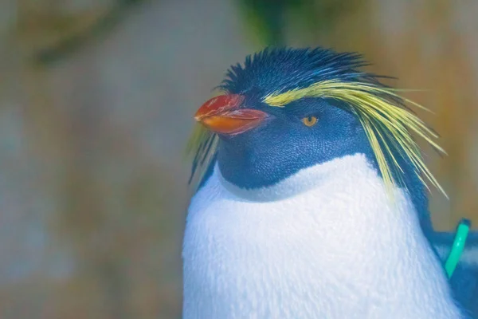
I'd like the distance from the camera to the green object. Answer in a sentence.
From the lens, the green object is about 502 millimetres away.
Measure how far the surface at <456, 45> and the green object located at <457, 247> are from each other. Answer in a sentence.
The straight-line distance between the surface at <456, 45> and the green object located at <457, 247> is 168 millimetres.
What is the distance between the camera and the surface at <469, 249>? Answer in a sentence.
The surface at <469, 249> is at a depth of 513 millimetres.
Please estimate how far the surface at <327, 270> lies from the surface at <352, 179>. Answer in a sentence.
The segment joining the surface at <327, 270> and the surface at <352, 179> has a length of 57 millimetres.
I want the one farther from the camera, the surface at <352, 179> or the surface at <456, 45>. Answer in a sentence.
Comparing how far the surface at <352, 179> and the surface at <456, 45> are from the camera, the farther is the surface at <456, 45>.
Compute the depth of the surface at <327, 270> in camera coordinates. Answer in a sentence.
From the look of it, the surface at <327, 270> is 452 millimetres from the camera.
